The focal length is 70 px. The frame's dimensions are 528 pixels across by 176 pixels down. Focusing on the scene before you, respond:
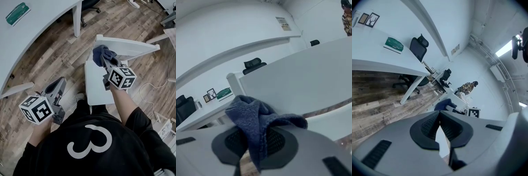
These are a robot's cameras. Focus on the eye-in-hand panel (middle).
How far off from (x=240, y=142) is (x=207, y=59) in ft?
4.666

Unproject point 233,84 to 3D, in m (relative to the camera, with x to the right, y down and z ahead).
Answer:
(-0.060, -0.008, 0.125)

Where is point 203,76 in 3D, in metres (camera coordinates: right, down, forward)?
(-1.194, -0.241, 1.021)

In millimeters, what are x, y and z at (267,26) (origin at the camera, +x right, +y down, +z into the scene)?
(129, -1549, 1345)

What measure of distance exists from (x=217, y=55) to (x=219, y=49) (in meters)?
0.128

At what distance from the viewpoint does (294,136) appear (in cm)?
6.6

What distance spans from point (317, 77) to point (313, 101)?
0.116ft

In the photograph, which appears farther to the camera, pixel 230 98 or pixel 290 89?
pixel 230 98

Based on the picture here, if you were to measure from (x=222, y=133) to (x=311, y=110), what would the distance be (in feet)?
0.414

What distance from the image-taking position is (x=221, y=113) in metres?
0.377

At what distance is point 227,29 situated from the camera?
39.23 inches

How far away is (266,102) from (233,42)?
1.458m

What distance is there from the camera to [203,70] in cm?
101.4

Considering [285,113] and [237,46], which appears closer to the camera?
[285,113]

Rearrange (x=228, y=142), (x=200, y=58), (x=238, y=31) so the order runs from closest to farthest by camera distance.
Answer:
1. (x=228, y=142)
2. (x=200, y=58)
3. (x=238, y=31)

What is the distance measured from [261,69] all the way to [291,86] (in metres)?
0.051

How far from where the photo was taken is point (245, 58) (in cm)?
134.1

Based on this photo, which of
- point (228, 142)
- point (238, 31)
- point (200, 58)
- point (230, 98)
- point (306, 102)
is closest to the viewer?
point (228, 142)

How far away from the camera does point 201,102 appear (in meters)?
1.032

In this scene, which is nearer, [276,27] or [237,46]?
[237,46]

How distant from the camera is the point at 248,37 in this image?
1180 mm

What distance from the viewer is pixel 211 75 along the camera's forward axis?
1096 millimetres

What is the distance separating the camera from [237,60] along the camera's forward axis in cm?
127.4
